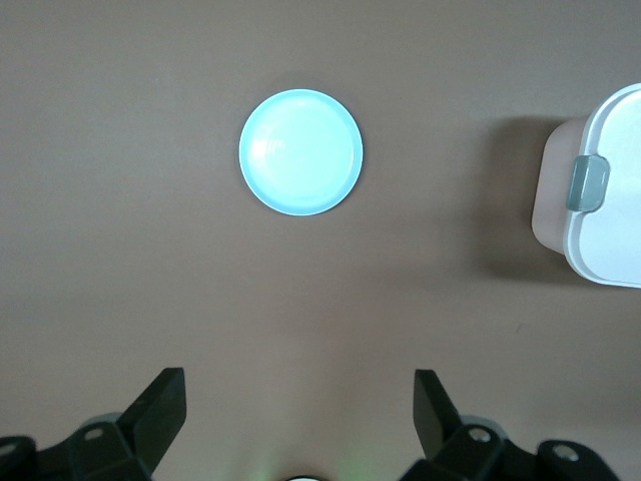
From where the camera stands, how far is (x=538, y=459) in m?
0.099

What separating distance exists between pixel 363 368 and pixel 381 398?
65mm

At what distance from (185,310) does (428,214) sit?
42.6cm

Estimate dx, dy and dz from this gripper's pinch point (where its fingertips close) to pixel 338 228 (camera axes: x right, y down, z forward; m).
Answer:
(0.033, -0.087, 0.456)

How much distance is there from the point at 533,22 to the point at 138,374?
0.839 meters

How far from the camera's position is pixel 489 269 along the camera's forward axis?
63.0cm

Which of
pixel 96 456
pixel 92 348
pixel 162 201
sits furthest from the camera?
pixel 92 348

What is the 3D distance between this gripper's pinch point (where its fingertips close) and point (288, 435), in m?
0.592

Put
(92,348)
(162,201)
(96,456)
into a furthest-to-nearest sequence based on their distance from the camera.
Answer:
(92,348)
(162,201)
(96,456)

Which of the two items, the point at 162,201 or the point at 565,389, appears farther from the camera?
the point at 565,389

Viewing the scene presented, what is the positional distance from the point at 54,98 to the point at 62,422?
0.548 meters

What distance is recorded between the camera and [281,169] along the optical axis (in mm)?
597

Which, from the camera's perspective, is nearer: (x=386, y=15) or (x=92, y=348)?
(x=386, y=15)

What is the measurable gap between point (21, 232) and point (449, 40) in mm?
733

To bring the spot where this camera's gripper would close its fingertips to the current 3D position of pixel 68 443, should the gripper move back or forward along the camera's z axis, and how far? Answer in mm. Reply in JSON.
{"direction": "back", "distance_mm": 64}

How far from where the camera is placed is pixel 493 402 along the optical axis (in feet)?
2.207

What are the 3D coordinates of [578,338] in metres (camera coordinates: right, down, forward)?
(0.431, 0.158, 0.651)

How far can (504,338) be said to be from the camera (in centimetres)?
65.2

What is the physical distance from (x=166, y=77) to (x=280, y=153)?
0.674ft

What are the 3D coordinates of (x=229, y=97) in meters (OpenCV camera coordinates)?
(-0.142, -0.223, 0.586)

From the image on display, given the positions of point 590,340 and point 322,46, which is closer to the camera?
point 322,46

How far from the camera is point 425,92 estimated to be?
1.911 feet

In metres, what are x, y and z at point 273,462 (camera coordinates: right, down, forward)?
(-0.090, 0.392, 0.695)

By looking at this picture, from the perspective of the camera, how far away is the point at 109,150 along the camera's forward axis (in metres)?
0.599

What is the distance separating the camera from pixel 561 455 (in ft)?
0.312

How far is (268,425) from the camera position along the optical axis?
68.2cm

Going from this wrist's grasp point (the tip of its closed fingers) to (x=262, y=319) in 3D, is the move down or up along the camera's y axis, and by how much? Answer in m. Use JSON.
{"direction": "down", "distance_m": 0.061}
